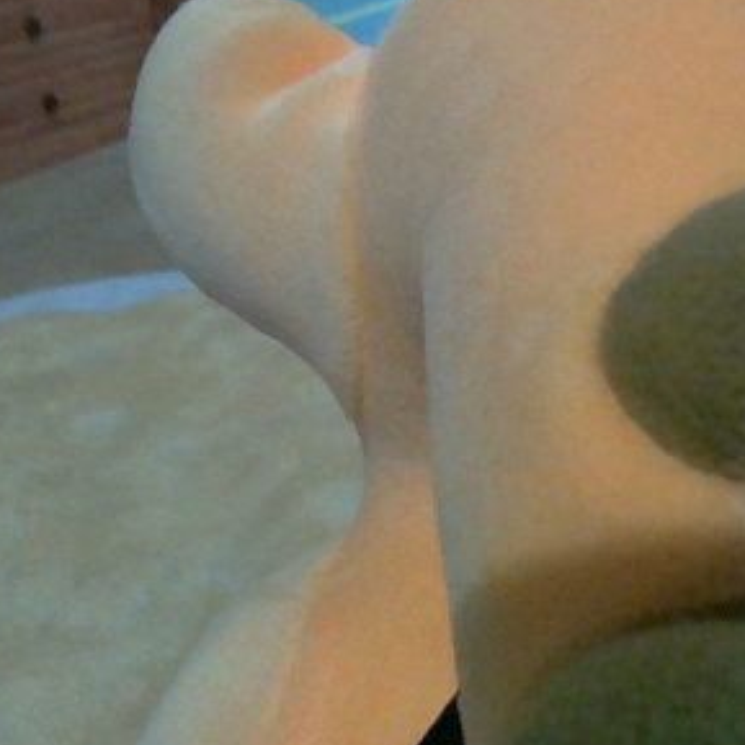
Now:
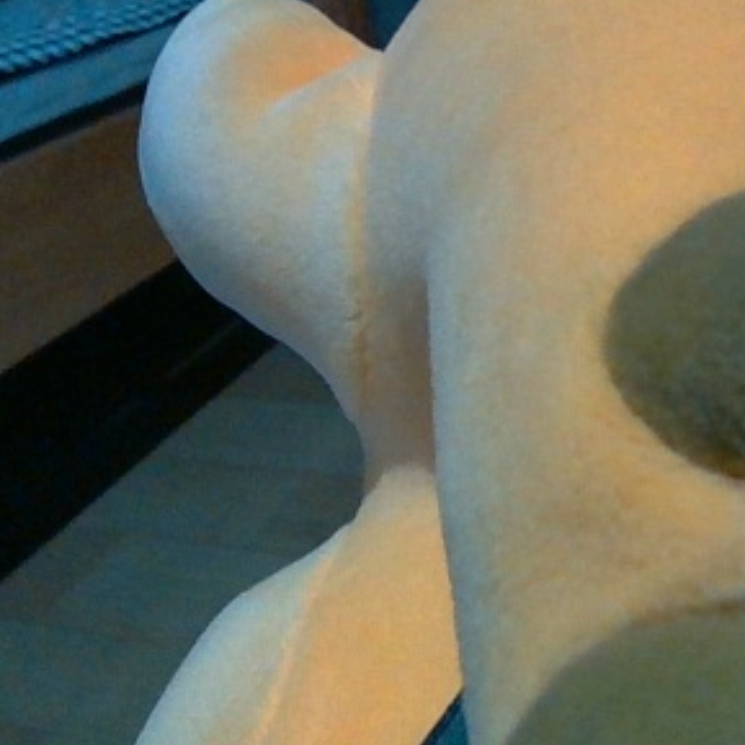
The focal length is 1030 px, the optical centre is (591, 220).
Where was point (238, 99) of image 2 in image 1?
moved
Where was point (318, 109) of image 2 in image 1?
moved
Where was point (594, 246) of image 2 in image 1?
moved
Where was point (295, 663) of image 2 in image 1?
moved
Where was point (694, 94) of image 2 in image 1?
moved
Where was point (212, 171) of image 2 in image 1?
moved
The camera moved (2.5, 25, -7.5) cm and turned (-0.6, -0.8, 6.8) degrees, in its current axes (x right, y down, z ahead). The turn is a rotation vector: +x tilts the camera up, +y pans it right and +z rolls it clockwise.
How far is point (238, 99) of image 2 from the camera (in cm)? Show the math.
Match in image 1: it moved, so can't triangulate
Depth by eye ≈ 14.0 cm
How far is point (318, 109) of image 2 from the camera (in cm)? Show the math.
Match in image 1: it moved, so can't triangulate
Depth by eye ≈ 13.0 cm
